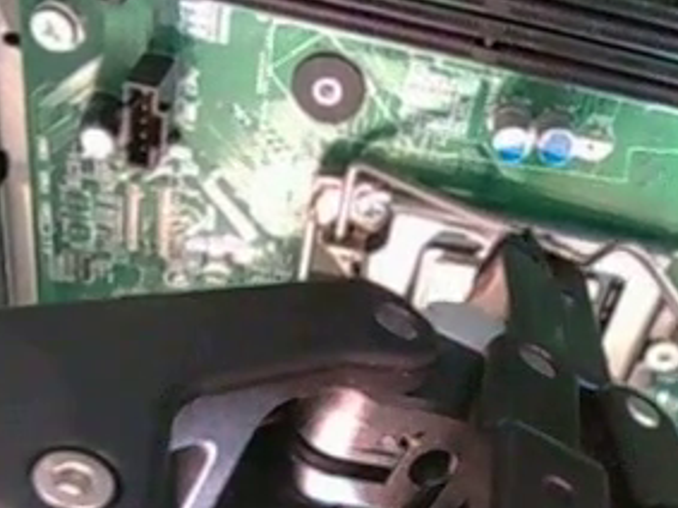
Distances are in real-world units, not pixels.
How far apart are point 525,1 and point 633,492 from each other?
7.7cm

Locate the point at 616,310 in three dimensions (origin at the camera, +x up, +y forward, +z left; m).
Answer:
(-0.011, 0.175, -0.053)

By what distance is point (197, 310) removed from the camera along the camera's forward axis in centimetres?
9.8

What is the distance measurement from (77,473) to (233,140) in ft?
0.342

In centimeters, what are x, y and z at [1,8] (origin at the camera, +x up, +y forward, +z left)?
(4.1, 17.3, 5.6)

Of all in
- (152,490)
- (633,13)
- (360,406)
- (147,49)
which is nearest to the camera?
(152,490)

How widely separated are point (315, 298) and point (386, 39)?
57mm

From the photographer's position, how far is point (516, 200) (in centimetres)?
17.0

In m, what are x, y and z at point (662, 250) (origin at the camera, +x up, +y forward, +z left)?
(0.001, 0.168, -0.059)

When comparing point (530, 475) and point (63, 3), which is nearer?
point (530, 475)

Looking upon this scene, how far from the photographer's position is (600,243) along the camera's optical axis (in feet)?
0.544

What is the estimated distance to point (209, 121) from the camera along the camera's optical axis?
169 millimetres

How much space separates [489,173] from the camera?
167mm

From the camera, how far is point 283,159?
172 millimetres

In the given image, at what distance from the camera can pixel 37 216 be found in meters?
0.187

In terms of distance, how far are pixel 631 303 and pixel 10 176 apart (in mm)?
120

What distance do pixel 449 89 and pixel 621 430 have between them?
0.227ft

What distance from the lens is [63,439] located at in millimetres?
76

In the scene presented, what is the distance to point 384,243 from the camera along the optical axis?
173 mm

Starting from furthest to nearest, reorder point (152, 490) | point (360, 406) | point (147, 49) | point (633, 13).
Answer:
point (147, 49) → point (633, 13) → point (360, 406) → point (152, 490)

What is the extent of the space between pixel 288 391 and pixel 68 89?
0.300 feet

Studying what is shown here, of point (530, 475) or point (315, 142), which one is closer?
point (530, 475)

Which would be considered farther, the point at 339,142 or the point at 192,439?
the point at 339,142
